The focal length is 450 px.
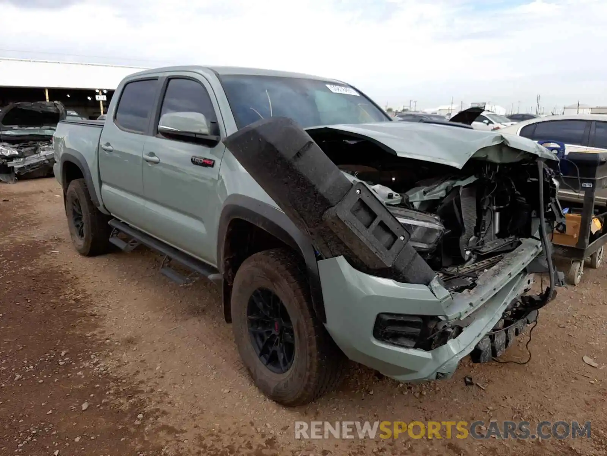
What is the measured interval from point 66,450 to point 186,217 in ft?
5.54

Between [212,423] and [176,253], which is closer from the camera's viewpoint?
[212,423]

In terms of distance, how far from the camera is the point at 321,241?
203 cm

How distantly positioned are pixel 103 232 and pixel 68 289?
966 millimetres

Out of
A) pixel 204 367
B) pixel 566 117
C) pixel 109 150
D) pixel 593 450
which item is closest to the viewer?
pixel 593 450

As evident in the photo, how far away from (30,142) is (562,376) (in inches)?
531

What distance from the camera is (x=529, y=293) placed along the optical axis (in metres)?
4.53

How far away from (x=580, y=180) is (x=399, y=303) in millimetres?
3415

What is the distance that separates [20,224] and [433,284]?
24.6 feet

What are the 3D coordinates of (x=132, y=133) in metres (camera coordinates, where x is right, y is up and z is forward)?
(-1.58, 0.87, 4.14)

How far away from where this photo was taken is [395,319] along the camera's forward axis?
2.07m

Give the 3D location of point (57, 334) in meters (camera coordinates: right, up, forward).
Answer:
(-2.02, -0.88, 3.68)

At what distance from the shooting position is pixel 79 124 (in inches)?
211

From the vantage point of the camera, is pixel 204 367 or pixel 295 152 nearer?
pixel 295 152

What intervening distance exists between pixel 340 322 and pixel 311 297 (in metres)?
0.26

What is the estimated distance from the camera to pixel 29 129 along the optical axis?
12.4 meters

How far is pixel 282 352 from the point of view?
2.79 m

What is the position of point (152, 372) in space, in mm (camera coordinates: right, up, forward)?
(-1063, -1021, 3156)

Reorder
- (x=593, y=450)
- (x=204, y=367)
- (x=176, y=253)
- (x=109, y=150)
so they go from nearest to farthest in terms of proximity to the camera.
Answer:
1. (x=593, y=450)
2. (x=204, y=367)
3. (x=176, y=253)
4. (x=109, y=150)

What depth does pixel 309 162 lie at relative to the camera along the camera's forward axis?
74.6 inches

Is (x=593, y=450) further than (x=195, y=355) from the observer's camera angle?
No

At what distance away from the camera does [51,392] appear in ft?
9.55

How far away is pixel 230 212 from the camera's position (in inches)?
111
